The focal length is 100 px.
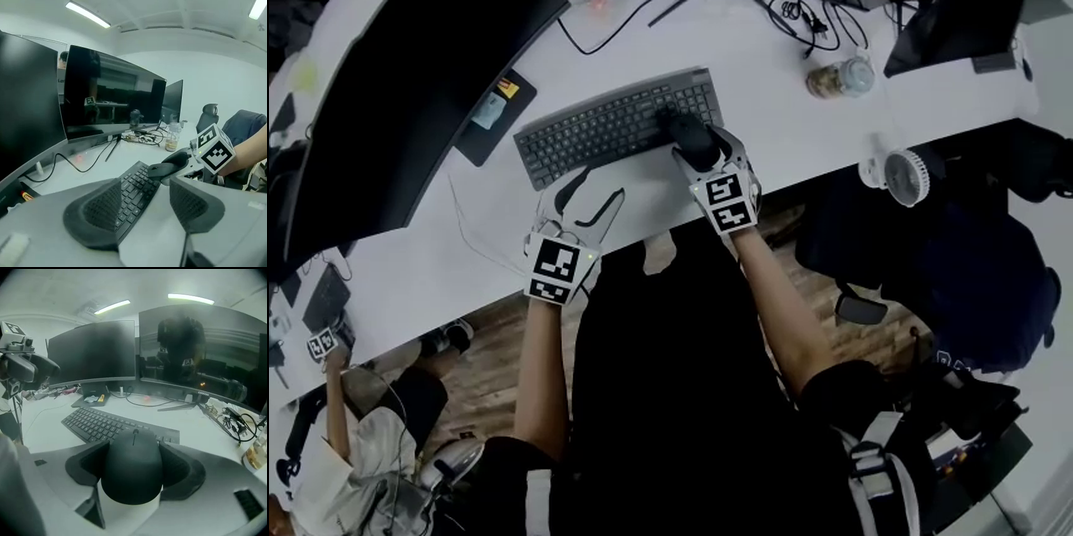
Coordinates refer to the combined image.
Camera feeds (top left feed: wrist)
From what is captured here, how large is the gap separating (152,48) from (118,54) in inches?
48.40

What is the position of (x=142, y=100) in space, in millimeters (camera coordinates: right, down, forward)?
(52, -197, 543)

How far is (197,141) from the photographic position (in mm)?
202

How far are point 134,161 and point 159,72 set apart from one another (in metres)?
2.708

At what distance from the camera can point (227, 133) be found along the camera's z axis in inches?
29.30

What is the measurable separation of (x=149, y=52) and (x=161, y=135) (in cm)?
286.0

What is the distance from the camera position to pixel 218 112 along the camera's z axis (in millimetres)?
1794

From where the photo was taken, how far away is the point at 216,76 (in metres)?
1.623

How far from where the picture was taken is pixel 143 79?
0.482 metres

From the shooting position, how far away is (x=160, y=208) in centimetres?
23.6

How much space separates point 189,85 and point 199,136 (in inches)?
99.01

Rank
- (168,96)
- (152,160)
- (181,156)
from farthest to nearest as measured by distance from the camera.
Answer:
1. (168,96)
2. (152,160)
3. (181,156)

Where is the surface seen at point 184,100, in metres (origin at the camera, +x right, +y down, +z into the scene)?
(1.299, -0.866, 2.162)

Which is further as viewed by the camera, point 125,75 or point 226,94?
point 226,94

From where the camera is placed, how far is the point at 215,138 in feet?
0.467

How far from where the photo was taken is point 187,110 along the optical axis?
218.6 cm

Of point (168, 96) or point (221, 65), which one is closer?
point (168, 96)

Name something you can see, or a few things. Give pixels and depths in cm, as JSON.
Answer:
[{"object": "mouse", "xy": [167, 165], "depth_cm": 26.6}, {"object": "keyboard", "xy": [134, 188], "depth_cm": 29.2}]
